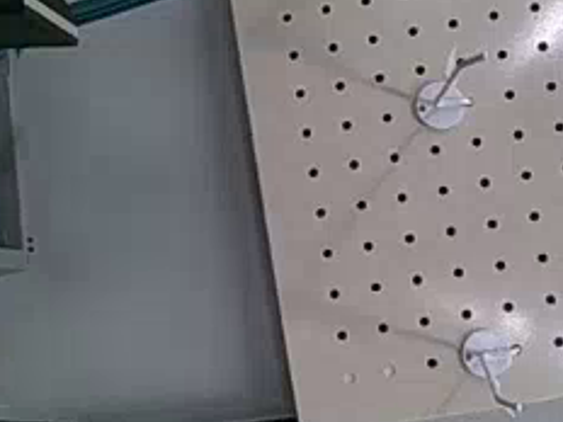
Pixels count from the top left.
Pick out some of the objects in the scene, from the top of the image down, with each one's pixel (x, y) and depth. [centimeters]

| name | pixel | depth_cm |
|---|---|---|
| white metal hook | [440, 105] | 36.3 |
| white metal hook | [486, 355] | 35.3 |

